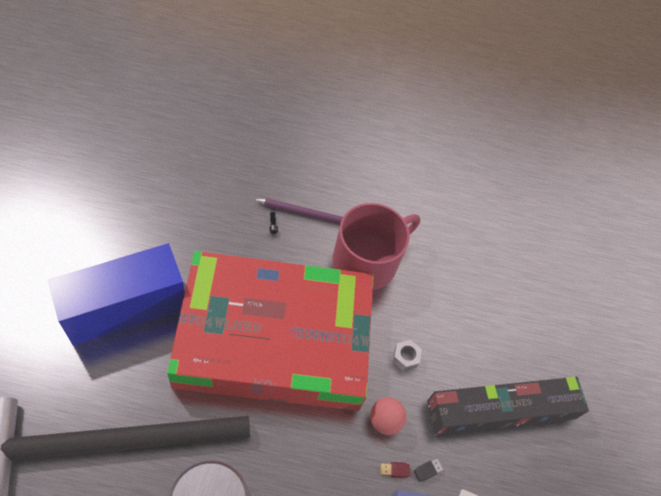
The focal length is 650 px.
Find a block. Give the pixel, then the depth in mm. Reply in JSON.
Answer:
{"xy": [117, 293], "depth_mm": 749}

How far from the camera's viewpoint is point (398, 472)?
75.2cm

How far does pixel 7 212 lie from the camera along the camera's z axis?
86.8 cm

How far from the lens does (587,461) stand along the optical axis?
2.599ft

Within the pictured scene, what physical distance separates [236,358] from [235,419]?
6.9 cm

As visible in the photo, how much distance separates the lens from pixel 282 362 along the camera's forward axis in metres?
0.750

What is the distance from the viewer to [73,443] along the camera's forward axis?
0.708 meters

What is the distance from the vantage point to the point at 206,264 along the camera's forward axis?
80.1 centimetres

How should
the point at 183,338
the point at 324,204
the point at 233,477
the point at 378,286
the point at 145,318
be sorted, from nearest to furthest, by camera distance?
the point at 233,477
the point at 183,338
the point at 145,318
the point at 378,286
the point at 324,204

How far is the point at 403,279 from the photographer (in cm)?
88.9

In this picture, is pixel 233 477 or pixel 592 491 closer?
pixel 233 477

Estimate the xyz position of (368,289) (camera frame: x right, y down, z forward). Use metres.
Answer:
(0.048, 0.052, 0.811)

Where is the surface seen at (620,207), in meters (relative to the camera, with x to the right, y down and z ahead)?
(0.445, -0.061, 0.997)

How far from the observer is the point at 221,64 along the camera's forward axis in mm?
1047

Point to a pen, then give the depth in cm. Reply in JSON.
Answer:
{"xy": [301, 210], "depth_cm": 91.3}

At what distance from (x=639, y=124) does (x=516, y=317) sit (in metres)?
0.454

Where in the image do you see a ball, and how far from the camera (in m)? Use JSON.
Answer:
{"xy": [388, 416], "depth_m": 0.748}

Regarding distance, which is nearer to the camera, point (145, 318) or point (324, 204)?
point (145, 318)

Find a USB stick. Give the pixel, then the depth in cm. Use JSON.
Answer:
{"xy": [396, 469], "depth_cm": 75.3}

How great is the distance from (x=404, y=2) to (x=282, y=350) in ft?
2.387

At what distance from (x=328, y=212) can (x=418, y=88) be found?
295 mm
